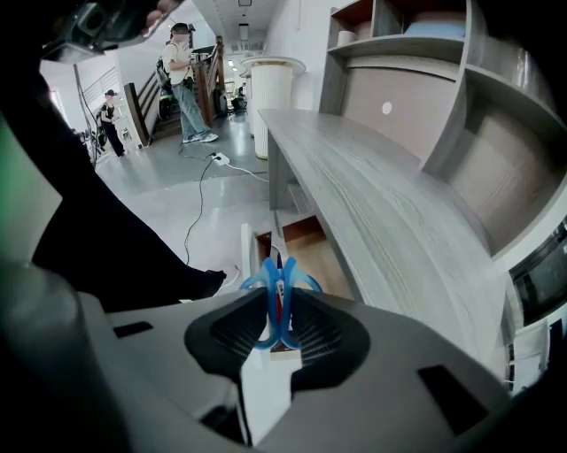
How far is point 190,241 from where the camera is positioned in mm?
872

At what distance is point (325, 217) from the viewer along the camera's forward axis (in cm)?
10.6

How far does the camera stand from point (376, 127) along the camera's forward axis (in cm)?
41.8

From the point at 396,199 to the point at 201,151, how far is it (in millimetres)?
1663

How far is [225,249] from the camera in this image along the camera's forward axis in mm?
859

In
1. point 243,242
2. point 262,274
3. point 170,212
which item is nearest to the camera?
point 262,274

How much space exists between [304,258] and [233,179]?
0.892 metres

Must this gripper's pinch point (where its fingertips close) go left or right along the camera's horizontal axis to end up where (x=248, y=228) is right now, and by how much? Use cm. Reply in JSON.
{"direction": "left", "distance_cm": 4.9}

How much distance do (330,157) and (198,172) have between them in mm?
1104

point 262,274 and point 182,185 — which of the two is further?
point 182,185

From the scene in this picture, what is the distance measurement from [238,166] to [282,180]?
39.3 cm

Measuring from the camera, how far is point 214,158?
3.368 ft

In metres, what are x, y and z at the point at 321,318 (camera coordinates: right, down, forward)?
(0.023, 0.057, 0.069)

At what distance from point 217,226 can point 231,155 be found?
26.76 inches

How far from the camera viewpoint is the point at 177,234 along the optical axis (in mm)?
902

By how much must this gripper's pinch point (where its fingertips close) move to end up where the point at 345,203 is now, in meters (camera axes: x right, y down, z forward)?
(0.067, -0.073, 0.012)

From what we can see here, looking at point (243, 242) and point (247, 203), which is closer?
point (243, 242)

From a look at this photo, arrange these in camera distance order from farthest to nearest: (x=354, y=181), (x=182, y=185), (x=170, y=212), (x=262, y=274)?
1. (x=170, y=212)
2. (x=182, y=185)
3. (x=354, y=181)
4. (x=262, y=274)

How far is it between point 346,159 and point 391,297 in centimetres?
19.1

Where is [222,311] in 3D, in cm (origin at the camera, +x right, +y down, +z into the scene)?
(-3.3, 4.8, 6.2)

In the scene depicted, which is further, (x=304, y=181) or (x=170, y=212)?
(x=170, y=212)

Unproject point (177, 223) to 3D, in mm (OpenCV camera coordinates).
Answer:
(-884, -3, 959)

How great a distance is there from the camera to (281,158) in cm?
75.5

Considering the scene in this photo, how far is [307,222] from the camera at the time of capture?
0.731 ft

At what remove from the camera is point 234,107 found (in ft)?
10.830

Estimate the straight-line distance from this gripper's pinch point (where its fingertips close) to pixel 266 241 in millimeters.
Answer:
145

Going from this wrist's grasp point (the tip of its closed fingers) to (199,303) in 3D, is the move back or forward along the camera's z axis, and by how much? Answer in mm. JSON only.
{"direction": "back", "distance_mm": 40}
